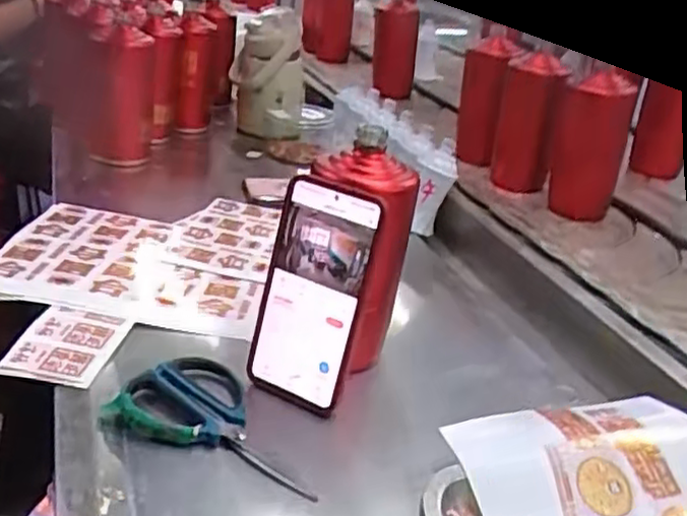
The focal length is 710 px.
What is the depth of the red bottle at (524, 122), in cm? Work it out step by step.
Opposite edges: (542, 51), (511, 192)
Real span across the view ~ 20.1 cm
Apparent span = sqrt((542 - 511)**2 + (192 - 51)**2) = 144 px
Distance = focal length * real span / apparent span = 710 * 20.1 / 144 = 99.1 cm
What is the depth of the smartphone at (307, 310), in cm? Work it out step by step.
Opposite edges: (341, 187), (287, 400)
Real span across the view ~ 16.5 cm
Apparent span = sqrt((341 - 287)**2 + (400 - 187)**2) = 220 px
Distance = focal length * real span / apparent span = 710 * 16.5 / 220 = 53.2 cm
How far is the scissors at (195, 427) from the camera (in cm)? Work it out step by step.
Opposite edges: (99, 416), (317, 497)
Real span across the view ~ 16.7 cm
Apparent span = sqrt((317 - 99)**2 + (497 - 416)**2) = 233 px
Distance = focal length * real span / apparent span = 710 * 16.7 / 233 = 50.9 cm
